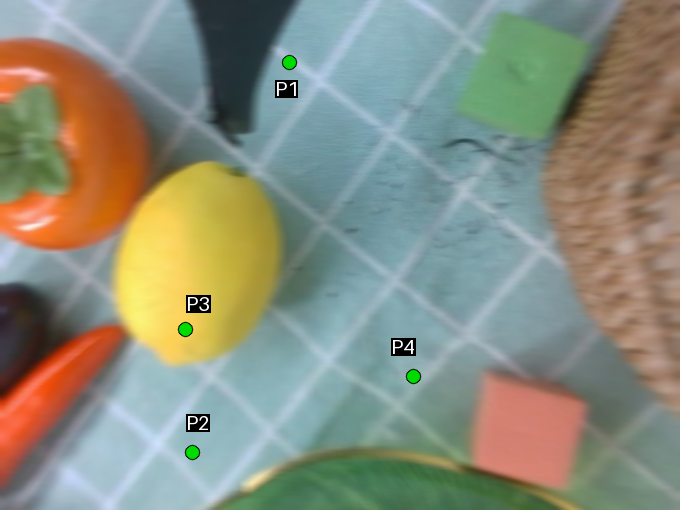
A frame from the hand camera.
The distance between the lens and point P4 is 12 inches.
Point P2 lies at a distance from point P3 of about 4 inches.
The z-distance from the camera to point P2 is 13 inches.
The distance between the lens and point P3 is 10 inches.
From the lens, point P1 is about 11 inches away.
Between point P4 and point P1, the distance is 6 inches.
